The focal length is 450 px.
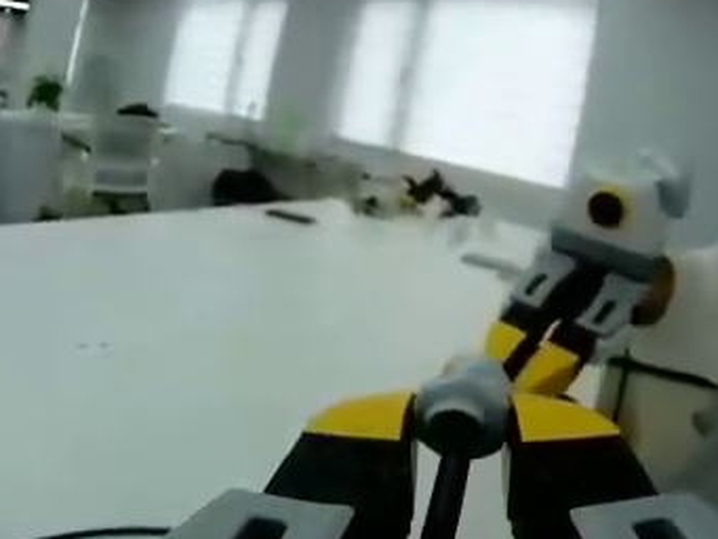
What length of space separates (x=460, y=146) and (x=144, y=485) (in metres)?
2.394

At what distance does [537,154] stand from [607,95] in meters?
0.505

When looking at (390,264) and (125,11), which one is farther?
(125,11)

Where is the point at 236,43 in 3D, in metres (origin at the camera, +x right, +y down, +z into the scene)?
(-1.083, -1.771, 3.222)

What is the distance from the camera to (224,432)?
47.6cm

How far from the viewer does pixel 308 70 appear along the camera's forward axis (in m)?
2.891

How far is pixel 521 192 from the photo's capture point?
230.1cm

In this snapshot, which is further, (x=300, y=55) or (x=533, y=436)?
(x=300, y=55)

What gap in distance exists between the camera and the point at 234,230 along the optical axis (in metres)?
1.208

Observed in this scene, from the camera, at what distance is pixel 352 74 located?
8.885ft

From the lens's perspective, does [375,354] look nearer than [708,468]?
No

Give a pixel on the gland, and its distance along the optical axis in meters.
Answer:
[462, 407], 0.097 meters

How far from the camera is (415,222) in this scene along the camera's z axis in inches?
67.64

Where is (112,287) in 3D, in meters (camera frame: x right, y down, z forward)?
(-0.459, 0.051, 0.736)

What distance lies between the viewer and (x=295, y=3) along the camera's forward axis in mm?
2851

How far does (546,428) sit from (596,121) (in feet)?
7.775

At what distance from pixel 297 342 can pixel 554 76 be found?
6.854 ft

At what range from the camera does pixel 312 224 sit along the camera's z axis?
1.427 meters
